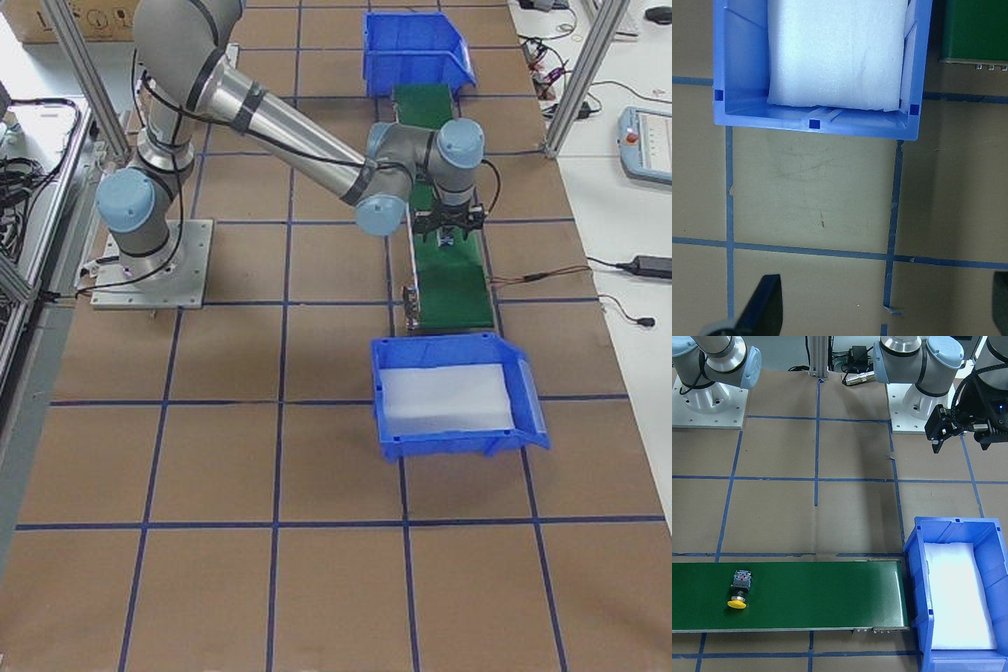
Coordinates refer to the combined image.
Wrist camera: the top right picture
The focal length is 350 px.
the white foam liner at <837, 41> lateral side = left
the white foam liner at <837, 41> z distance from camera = 0.420 m
